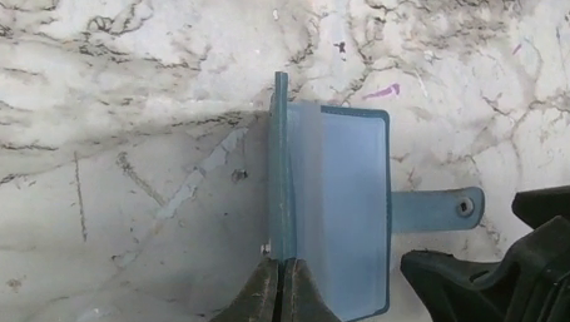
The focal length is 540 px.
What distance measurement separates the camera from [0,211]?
186mm

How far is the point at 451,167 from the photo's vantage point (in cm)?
30.8

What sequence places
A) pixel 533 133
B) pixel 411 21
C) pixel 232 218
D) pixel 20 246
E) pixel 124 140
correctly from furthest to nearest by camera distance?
1. pixel 533 133
2. pixel 411 21
3. pixel 232 218
4. pixel 124 140
5. pixel 20 246

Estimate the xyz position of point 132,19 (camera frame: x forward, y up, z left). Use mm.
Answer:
(213, 54, 58)

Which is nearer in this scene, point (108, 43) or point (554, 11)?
point (108, 43)

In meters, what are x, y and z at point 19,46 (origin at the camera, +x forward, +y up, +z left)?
(0.192, 0.039, 0.091)

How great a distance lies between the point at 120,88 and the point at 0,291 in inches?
3.28

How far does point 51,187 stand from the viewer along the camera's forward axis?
7.68 inches

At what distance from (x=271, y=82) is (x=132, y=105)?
6.4cm

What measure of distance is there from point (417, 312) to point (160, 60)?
18.6cm

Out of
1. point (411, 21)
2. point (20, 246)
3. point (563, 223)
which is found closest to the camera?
point (563, 223)

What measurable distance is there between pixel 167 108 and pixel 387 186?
115 mm

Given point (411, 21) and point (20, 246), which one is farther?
point (411, 21)

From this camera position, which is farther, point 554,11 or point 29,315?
point 554,11

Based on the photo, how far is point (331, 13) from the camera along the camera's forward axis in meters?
0.27

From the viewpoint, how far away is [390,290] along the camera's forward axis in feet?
0.92

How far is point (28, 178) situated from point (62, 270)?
34 millimetres

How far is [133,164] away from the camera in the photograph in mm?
211

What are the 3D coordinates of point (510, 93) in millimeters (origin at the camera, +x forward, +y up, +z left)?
(340, 43, -143)

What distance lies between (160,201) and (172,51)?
0.195ft

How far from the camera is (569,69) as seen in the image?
37.8cm

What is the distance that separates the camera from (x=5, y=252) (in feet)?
0.61

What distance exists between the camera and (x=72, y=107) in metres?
0.20
